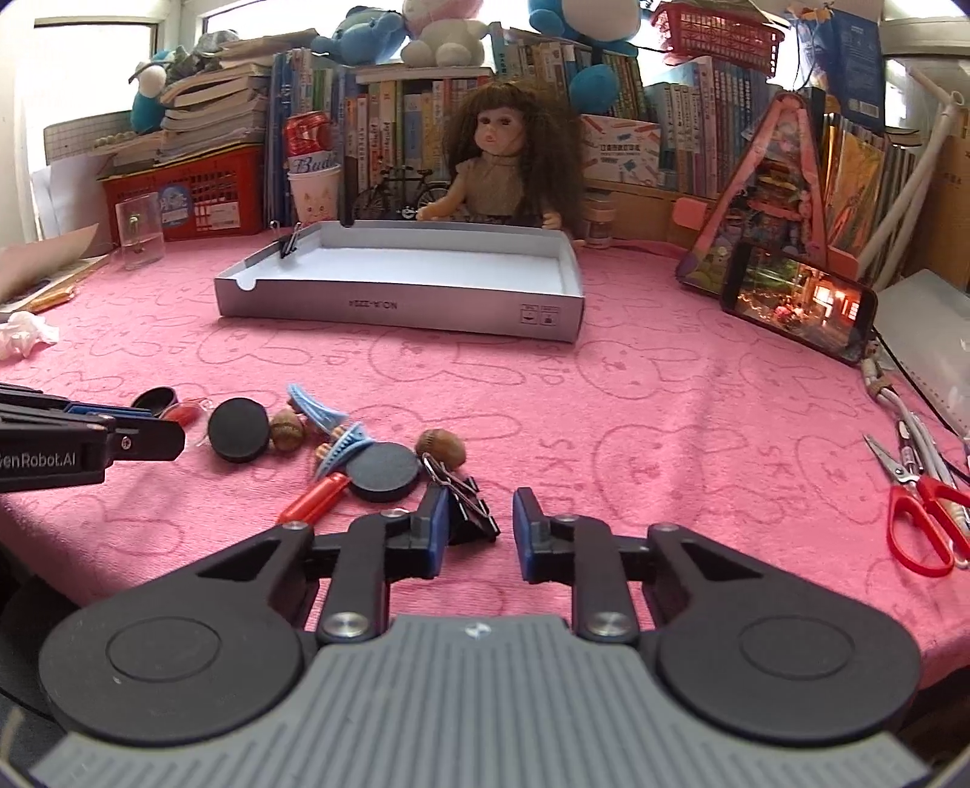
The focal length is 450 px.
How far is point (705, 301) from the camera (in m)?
0.44
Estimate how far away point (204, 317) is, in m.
0.35
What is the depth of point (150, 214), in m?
0.49
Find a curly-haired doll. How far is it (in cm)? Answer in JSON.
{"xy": [513, 157], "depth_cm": 51.3}
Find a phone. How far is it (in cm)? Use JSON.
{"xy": [823, 310], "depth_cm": 34.5}
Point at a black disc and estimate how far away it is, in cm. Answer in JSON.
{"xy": [385, 471], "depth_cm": 19.7}
